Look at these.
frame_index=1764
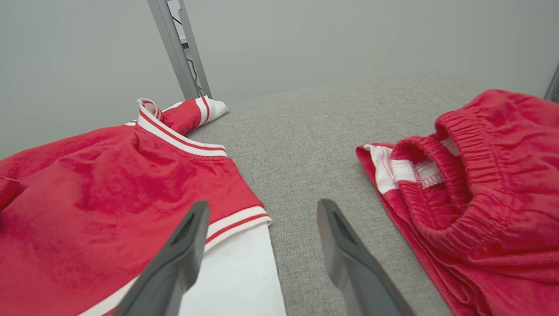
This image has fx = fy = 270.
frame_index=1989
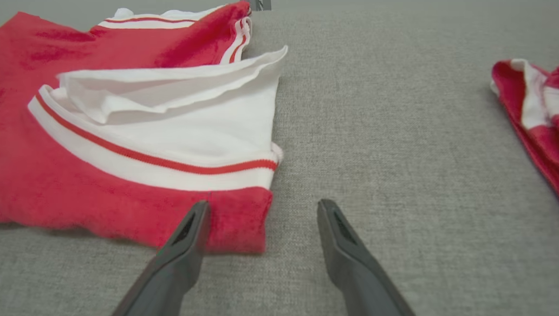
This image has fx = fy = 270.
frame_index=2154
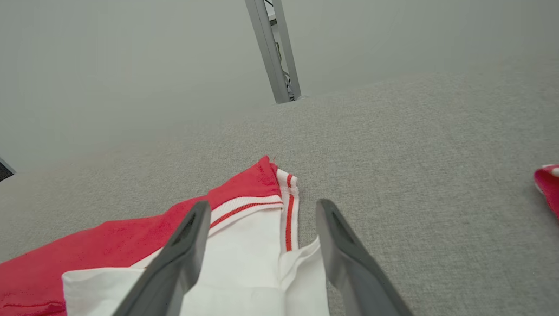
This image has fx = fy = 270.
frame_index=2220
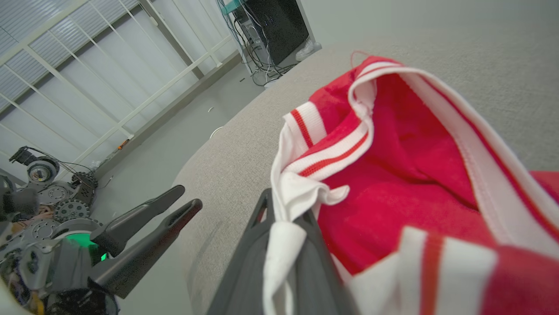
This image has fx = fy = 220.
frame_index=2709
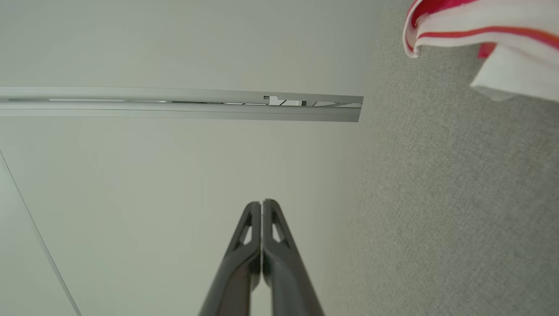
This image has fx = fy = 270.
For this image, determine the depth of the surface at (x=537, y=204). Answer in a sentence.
The distance from the camera to the surface at (x=537, y=204) is 5.2 inches.
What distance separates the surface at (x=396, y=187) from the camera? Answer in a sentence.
The depth at the surface at (x=396, y=187) is 10.1 inches.
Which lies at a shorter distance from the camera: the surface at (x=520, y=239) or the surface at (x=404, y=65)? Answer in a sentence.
Comparing how far the surface at (x=520, y=239) and the surface at (x=404, y=65) are from the camera, the nearer is the surface at (x=520, y=239).
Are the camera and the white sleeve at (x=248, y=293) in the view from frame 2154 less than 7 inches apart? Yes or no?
Yes
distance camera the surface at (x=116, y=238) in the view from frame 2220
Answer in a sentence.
The depth at the surface at (x=116, y=238) in the view from frame 2220 is 6.3 inches.
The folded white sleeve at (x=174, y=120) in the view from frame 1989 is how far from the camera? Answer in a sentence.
The folded white sleeve at (x=174, y=120) in the view from frame 1989 lies at roughly 5.8 inches from the camera.
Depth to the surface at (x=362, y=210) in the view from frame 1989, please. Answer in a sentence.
The depth of the surface at (x=362, y=210) in the view from frame 1989 is 4.6 inches.
